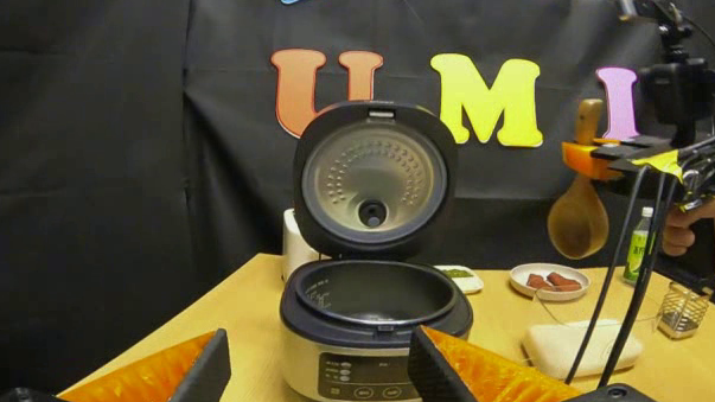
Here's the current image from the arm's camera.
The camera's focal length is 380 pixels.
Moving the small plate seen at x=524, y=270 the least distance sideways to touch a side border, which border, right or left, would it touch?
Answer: Right.
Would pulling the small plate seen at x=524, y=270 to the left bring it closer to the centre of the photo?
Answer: Yes.
